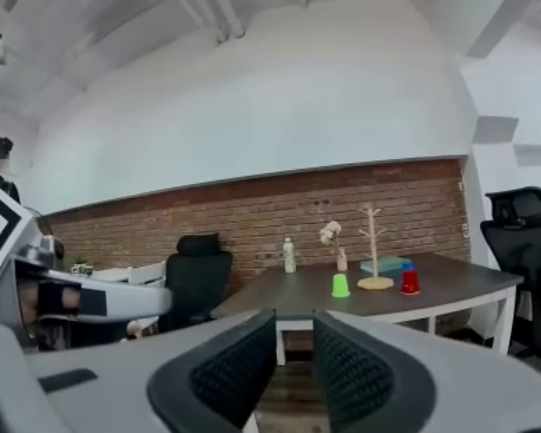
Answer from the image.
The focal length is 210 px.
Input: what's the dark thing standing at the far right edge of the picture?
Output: it's a black office chair.
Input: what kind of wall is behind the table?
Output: brick below, white above
Input: Please tell me the depth of the point at 251,47 as seen from the camera. A rough figure will do. Write numbers in words.
Output: one hundred fifty-one centimetres
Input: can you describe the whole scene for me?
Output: it's a room with a high white ceiling and a wall that's brick on its lower part. a dark-topped table holds a few small things, including colorful cups, a white bottle, some flowers and a wooden stand with pegs. there are black office chairs around, and the gripper's dark fingers show at the bottom.
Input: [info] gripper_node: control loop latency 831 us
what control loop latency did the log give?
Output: 831 us
